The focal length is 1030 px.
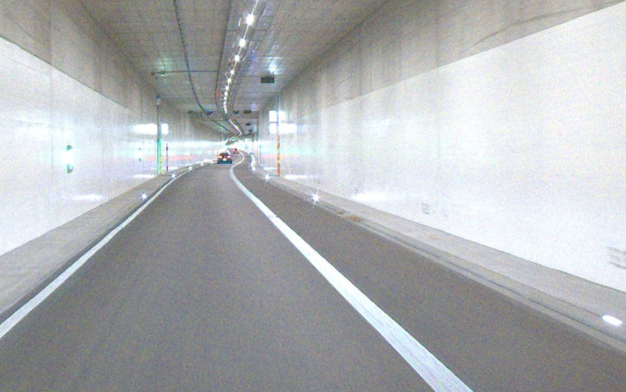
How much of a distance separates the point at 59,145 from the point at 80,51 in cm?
484

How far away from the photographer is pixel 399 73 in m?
24.3

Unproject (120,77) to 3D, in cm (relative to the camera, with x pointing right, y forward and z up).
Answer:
(-674, 3563, 395)

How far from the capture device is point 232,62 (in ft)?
139

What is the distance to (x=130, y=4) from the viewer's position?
2505 cm

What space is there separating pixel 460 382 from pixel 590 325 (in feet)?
9.47

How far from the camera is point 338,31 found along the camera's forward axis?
32221 millimetres

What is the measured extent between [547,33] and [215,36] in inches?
793

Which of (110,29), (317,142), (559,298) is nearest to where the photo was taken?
(559,298)

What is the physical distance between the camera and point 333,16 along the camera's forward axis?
28.5 m

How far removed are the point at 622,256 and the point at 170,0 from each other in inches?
621

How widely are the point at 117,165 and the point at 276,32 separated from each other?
713cm

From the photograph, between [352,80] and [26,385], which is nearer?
[26,385]

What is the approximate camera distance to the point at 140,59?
40.4 m

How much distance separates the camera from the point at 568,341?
8711mm

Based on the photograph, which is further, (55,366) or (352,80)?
(352,80)

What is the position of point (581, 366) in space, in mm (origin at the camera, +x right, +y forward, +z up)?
(1930, 7688, -1168)

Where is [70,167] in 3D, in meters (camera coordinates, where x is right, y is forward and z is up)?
(-5.18, 21.78, 0.57)

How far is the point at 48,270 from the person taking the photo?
41.2 ft

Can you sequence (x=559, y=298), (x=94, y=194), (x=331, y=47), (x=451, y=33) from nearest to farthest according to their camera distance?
1. (x=559, y=298)
2. (x=451, y=33)
3. (x=94, y=194)
4. (x=331, y=47)

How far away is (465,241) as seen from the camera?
57.2 feet

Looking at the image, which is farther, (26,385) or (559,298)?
(559,298)

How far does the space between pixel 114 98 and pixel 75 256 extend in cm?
1952
